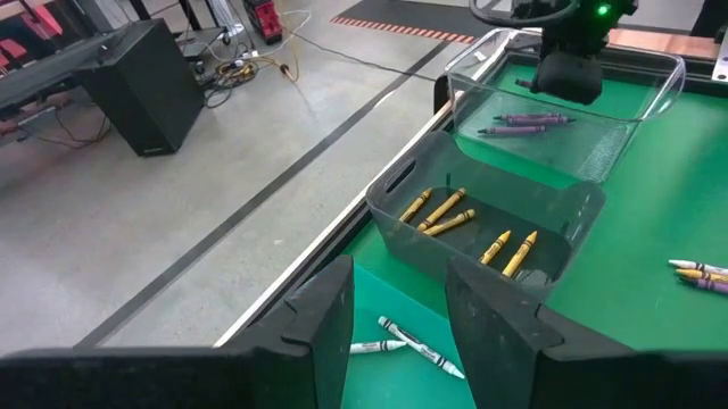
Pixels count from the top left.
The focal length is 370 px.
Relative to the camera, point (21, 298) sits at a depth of 1.63 m.
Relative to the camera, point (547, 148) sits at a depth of 0.46 m.
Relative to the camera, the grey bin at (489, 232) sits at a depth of 0.41 m.
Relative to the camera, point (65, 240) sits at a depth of 1.85 m.
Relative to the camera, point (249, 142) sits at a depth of 2.16 m.
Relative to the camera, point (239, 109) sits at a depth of 2.44 m.
